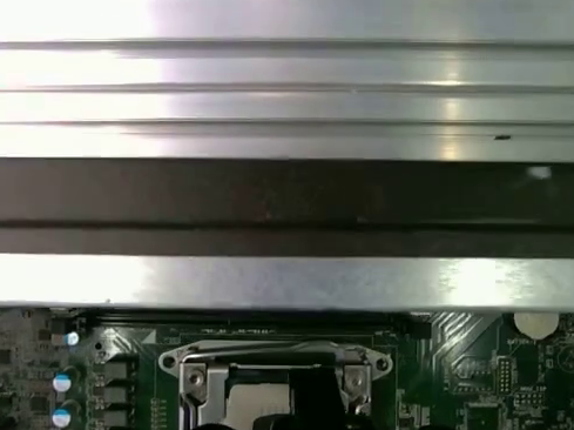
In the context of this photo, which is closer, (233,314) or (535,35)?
(233,314)

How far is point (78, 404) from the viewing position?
0.676ft

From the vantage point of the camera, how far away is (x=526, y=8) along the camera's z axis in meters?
0.229

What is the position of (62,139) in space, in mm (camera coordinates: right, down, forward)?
(-113, -38, 233)

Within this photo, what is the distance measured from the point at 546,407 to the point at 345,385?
0.298 ft

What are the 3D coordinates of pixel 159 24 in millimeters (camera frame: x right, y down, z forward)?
(-63, -95, 229)

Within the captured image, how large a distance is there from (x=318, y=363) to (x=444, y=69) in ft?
0.506

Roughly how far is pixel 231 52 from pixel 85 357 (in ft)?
0.521

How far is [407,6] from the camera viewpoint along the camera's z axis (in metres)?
0.229

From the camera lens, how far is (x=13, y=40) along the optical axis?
0.751 ft

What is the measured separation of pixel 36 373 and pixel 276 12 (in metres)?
0.202

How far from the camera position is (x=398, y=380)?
0.206m

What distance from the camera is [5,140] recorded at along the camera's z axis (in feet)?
0.760

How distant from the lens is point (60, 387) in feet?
0.652

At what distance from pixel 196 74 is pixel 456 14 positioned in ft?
0.434

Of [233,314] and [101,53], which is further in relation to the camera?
[101,53]

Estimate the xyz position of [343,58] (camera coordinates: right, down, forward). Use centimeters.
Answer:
(2.8, -7.8, 23.1)

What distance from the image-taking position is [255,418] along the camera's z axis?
19.8 centimetres

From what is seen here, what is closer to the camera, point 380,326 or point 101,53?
point 380,326

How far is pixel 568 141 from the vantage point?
0.766 ft

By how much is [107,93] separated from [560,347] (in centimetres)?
24.5
